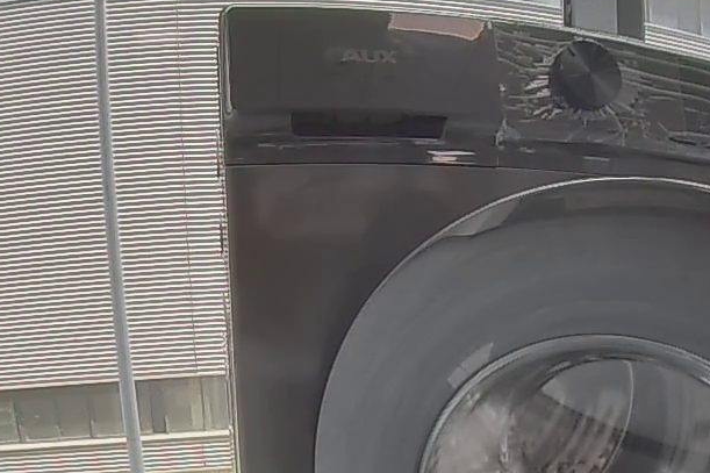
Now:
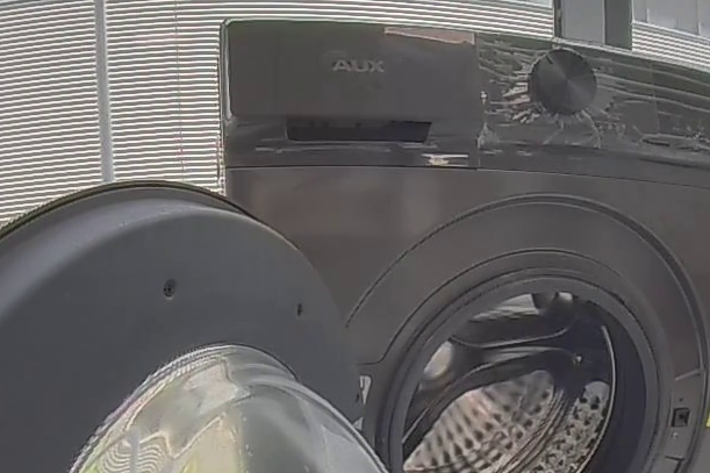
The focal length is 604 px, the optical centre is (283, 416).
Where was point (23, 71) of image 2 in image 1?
[21, 71]
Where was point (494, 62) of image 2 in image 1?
[513, 53]
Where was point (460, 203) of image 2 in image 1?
[471, 203]
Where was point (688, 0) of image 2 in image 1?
[691, 1]
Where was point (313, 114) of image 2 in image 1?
[320, 107]
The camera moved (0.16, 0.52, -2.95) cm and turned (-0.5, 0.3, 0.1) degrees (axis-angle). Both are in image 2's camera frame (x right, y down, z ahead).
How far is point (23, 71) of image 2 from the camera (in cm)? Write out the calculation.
Same point in image 1: (21, 71)
Lens distortion: too large to triangulate
Estimated depth ≈ 96.7 cm
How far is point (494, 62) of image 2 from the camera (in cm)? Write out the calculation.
Same point in image 1: (513, 53)
Lens distortion: too large to triangulate
Estimated depth ≈ 44.8 cm
